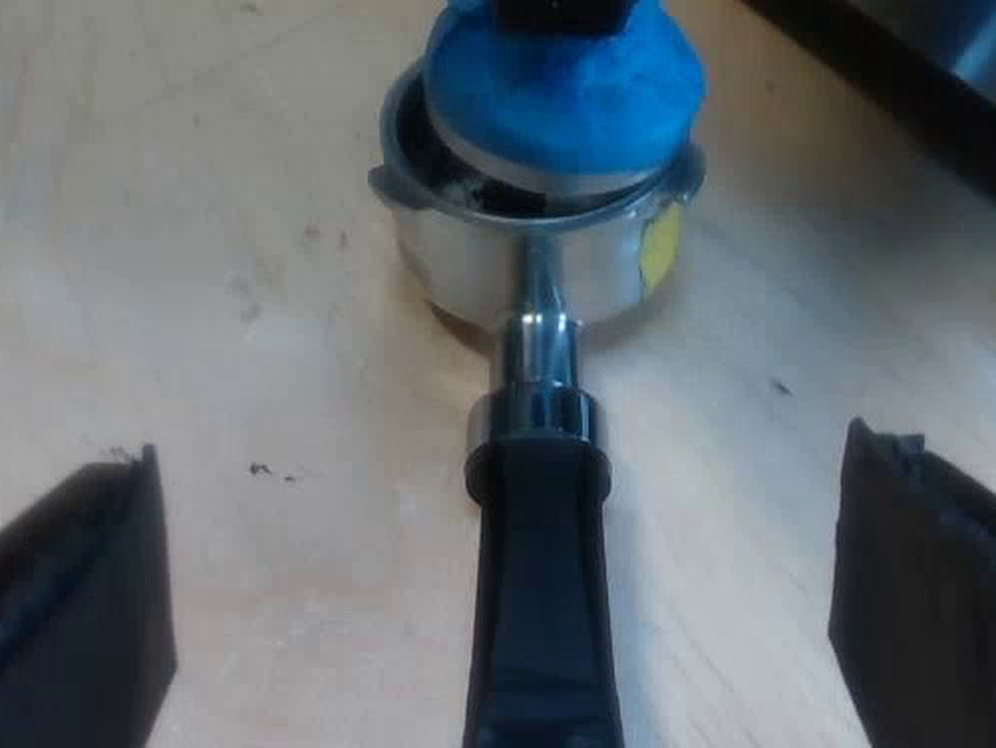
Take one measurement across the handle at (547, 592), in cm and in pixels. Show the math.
True span: about 2.1 cm
Edges: (478, 592), (607, 592)
Span in pixels = 607 - 478 = 129 px
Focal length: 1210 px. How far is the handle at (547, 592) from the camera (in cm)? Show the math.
Distance from the camera = focal length * true span / span in pixels = 1210 * 2.1 / 129 = 19.7 cm
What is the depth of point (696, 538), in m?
0.229
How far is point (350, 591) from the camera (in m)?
0.218
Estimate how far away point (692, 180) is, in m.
0.232
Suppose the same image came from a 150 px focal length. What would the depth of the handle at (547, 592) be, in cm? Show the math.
Distance from the camera = focal length * true span / span in pixels = 150 * 2.1 / 129 = 2.4 cm
